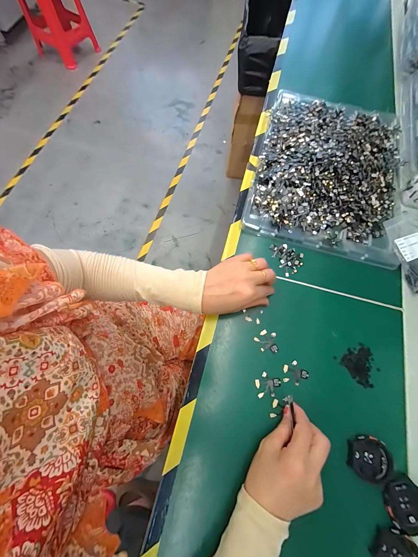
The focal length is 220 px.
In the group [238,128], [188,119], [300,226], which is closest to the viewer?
[300,226]

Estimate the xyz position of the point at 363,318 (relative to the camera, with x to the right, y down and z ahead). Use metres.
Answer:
(0.241, 0.062, 0.348)

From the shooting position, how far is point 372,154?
42.6cm

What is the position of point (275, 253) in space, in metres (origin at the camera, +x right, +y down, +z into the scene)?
(0.114, -0.043, 0.381)

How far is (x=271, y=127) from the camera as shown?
1.559 ft

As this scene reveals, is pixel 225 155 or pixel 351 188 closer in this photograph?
pixel 351 188

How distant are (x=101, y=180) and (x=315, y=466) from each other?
1548 mm

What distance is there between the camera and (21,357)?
196mm

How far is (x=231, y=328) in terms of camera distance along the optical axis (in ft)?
1.123

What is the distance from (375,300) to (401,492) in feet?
0.800

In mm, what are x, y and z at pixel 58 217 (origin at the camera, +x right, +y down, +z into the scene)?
(-813, -330, 1205)

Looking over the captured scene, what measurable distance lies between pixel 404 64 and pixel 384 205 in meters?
0.434

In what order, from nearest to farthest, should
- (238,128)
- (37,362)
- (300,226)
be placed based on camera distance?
1. (37,362)
2. (300,226)
3. (238,128)

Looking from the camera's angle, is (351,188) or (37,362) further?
(351,188)

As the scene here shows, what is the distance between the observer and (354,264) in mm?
373

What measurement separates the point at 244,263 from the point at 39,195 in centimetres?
147.8

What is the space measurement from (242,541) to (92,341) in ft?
1.057

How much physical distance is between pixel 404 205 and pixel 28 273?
597 mm

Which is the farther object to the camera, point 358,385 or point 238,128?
point 238,128

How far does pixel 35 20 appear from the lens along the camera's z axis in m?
1.657

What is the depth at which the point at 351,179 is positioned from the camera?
404mm

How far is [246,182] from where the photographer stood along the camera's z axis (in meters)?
0.435

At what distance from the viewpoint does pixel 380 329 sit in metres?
0.341
